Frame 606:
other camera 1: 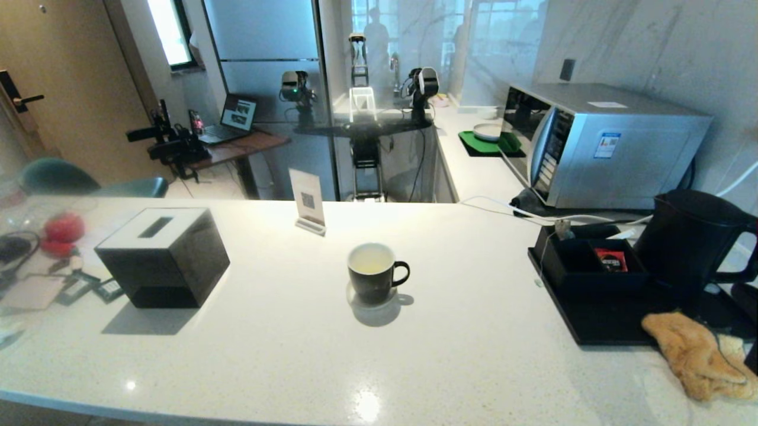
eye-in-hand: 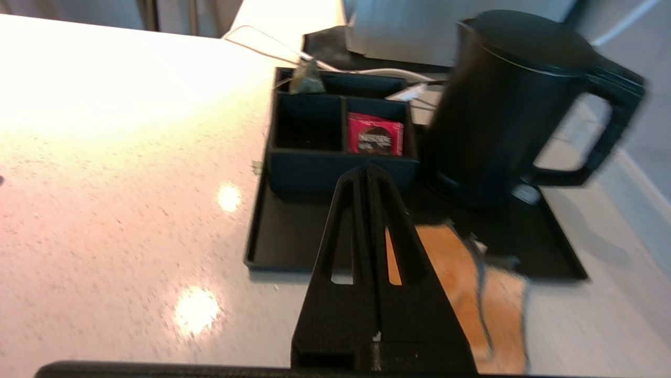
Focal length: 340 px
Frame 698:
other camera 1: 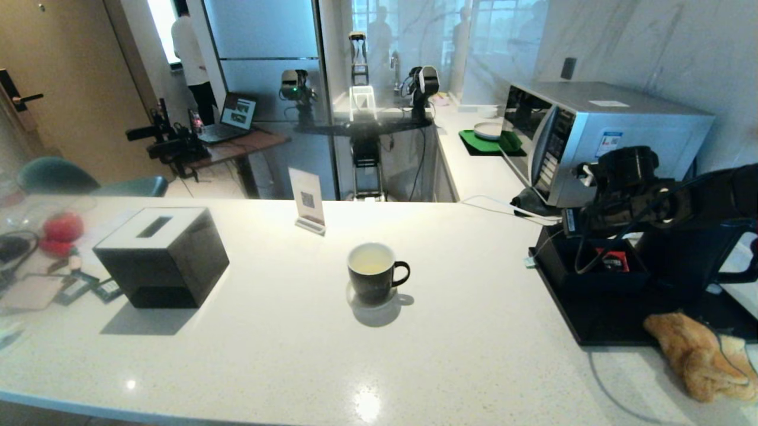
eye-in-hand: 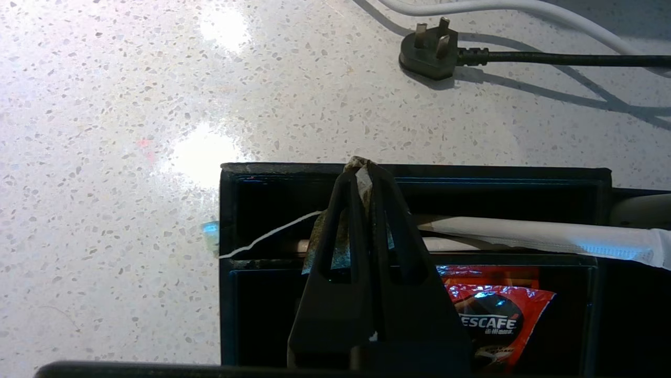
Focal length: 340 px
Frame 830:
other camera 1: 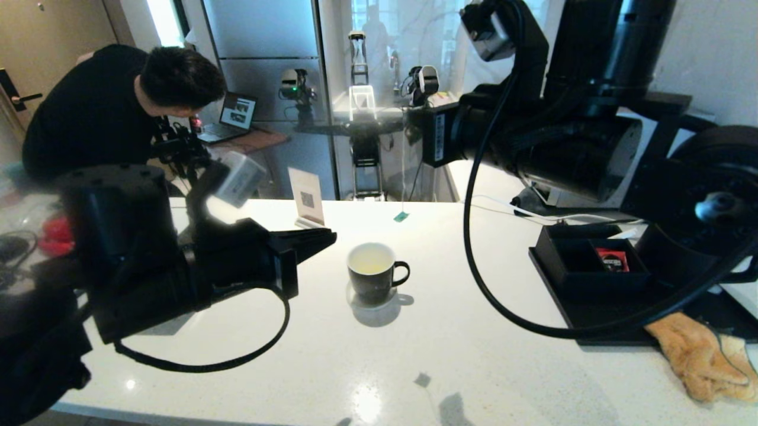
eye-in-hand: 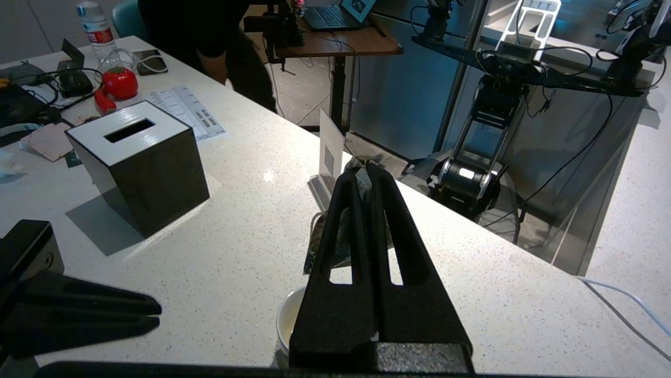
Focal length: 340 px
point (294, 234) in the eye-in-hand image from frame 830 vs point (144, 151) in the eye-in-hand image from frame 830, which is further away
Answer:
Point (294, 234) in the eye-in-hand image from frame 830.
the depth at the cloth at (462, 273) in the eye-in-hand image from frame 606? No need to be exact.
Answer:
Around 325 mm.
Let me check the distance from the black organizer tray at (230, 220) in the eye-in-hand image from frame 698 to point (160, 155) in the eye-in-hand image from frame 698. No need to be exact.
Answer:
Around 120 mm.
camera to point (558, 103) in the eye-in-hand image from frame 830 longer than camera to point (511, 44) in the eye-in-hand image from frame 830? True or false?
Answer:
True.
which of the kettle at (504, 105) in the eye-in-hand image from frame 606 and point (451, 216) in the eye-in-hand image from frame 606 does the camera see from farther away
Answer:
Point (451, 216) in the eye-in-hand image from frame 606.
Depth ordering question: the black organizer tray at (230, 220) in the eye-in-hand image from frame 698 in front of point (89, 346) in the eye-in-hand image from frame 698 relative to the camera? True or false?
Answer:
True.
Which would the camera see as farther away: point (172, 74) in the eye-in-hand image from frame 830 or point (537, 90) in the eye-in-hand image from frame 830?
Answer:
Point (537, 90) in the eye-in-hand image from frame 830.
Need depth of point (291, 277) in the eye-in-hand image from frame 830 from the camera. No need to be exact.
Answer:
Around 519 mm.
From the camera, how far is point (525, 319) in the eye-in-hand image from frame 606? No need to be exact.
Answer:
Around 326 mm.
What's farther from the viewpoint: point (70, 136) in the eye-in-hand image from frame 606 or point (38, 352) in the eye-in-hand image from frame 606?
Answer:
Point (70, 136) in the eye-in-hand image from frame 606.
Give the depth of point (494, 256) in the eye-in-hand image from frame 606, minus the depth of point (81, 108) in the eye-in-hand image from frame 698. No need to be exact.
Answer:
134 mm.
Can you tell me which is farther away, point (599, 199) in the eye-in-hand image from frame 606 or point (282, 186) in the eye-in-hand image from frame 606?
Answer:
Point (599, 199) in the eye-in-hand image from frame 606.
